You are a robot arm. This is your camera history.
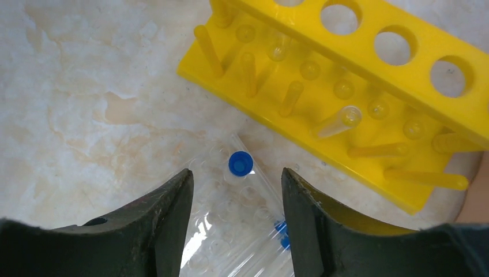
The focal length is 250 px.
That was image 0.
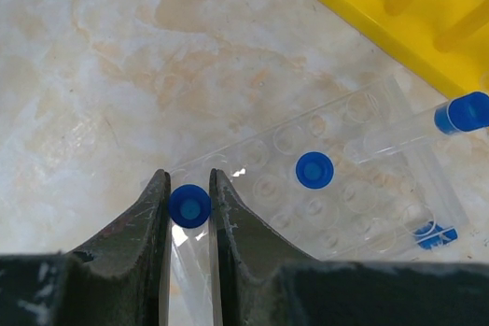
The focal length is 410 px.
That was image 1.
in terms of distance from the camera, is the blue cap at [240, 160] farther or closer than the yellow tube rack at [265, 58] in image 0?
Closer
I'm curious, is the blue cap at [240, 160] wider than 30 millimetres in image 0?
No
